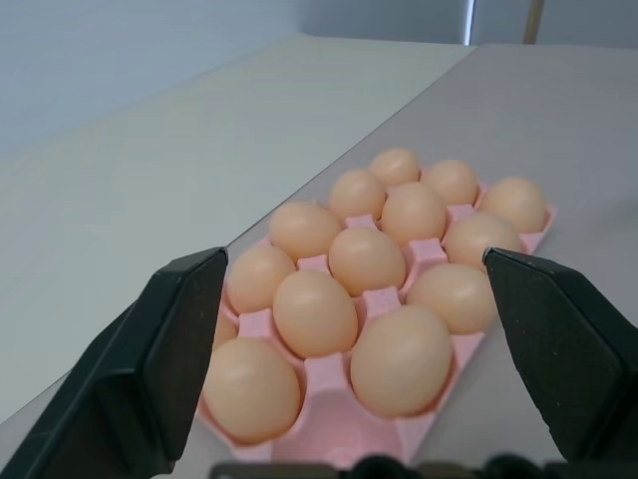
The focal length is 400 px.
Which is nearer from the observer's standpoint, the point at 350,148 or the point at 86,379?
the point at 86,379

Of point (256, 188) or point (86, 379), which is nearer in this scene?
point (86, 379)

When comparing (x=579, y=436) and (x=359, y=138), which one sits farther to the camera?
(x=359, y=138)

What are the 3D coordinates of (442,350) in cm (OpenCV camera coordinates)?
(5.1, 4.5, 16.3)

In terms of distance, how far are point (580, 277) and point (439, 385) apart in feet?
0.324

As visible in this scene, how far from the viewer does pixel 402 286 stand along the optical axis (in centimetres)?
20.7

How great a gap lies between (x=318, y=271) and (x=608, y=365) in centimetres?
14.3

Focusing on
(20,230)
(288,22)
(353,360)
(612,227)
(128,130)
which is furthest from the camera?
(288,22)

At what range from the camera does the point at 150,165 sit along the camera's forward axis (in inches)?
16.67

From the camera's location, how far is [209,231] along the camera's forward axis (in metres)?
0.314

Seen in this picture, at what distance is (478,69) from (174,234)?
480 mm

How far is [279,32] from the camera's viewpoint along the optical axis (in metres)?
0.796

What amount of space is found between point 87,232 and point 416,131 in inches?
13.07

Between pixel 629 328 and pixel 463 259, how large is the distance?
0.141m

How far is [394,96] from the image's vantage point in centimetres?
50.2

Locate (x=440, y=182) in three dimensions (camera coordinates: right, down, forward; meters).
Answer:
(0.081, -0.040, 0.262)

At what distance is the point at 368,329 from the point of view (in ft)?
0.574

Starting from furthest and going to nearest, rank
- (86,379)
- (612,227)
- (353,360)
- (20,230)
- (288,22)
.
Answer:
(288,22) → (20,230) → (612,227) → (353,360) → (86,379)

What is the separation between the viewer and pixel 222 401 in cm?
15.6

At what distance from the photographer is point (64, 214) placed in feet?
1.194

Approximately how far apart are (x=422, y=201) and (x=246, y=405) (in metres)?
0.151

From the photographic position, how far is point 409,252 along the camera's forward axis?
22.2 centimetres

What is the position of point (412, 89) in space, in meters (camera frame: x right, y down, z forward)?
(0.123, -0.202, 0.518)
